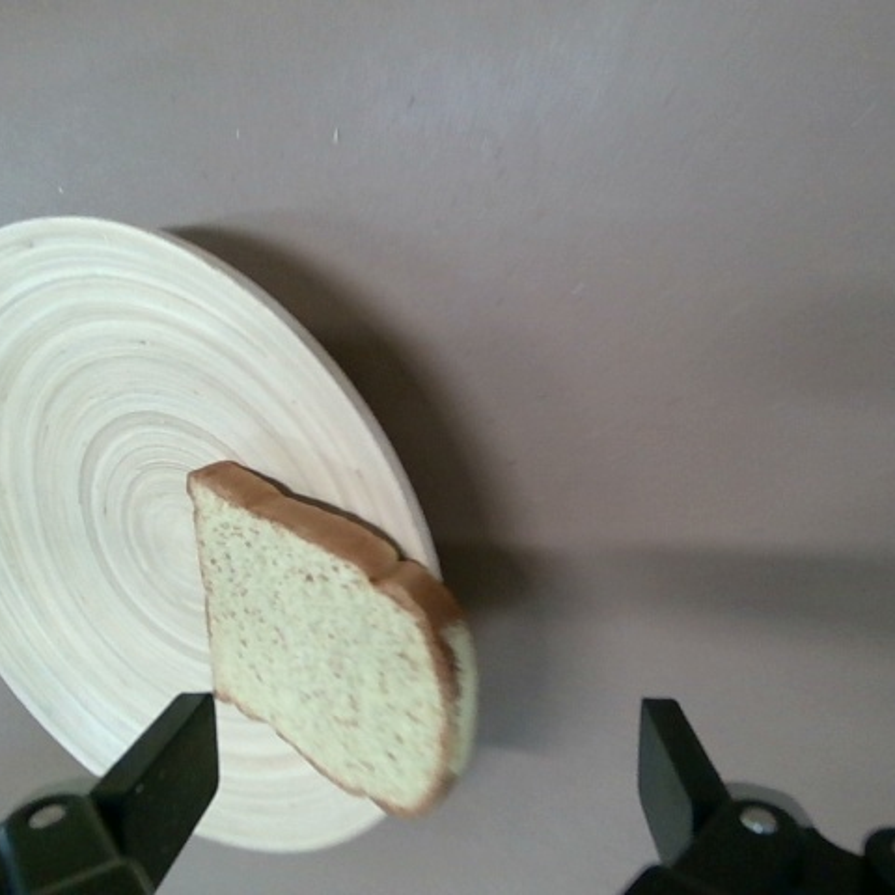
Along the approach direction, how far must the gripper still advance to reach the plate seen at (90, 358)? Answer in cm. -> Approx. 16 cm.
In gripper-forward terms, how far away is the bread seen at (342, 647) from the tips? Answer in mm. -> 104 mm or so.
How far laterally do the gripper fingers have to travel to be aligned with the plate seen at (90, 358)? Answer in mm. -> Just about 157 mm to the left.
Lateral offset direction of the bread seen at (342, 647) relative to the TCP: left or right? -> The bread seen at (342, 647)? left.
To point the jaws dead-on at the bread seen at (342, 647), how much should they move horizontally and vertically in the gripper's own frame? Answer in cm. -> It's 4 cm to the left and 3 cm down.
